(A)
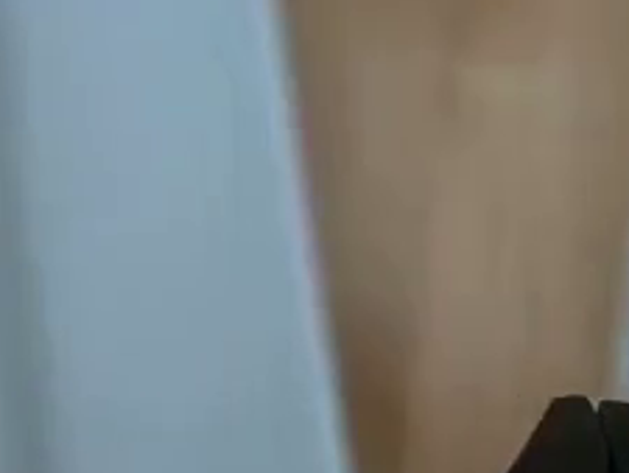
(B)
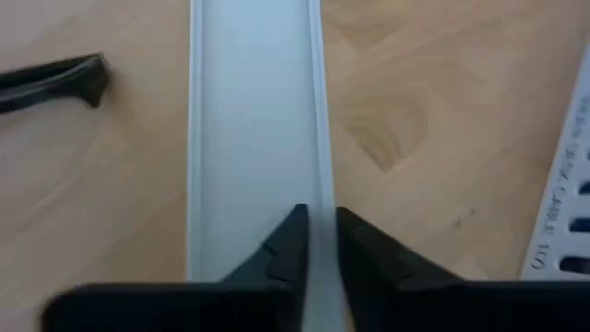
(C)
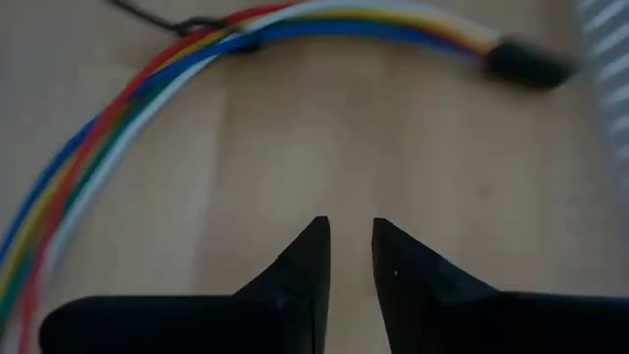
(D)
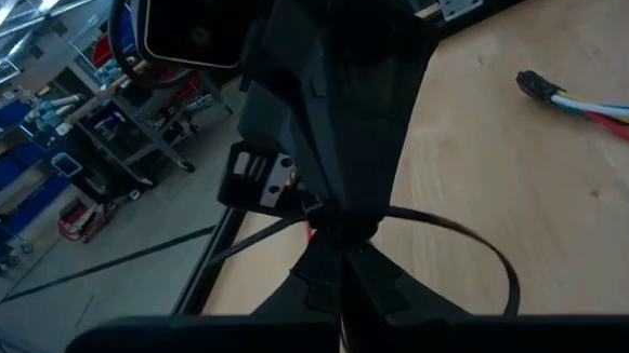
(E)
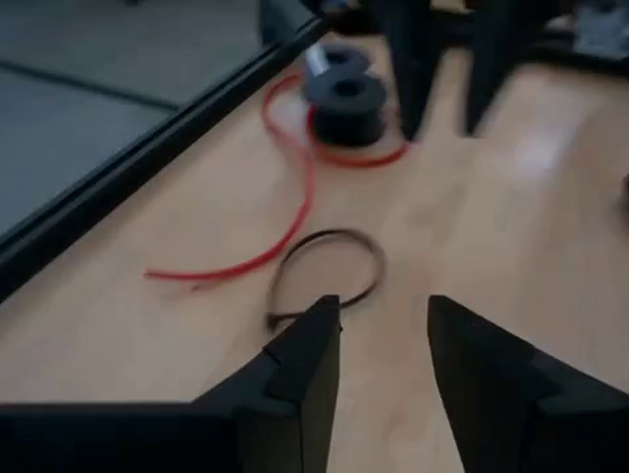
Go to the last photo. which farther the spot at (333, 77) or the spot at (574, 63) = spot at (574, 63)
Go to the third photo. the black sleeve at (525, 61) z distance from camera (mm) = 178
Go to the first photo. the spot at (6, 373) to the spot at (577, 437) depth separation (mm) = 64
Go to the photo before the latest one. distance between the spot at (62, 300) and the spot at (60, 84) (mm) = 2941
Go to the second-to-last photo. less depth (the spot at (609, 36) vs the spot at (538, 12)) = spot at (609, 36)
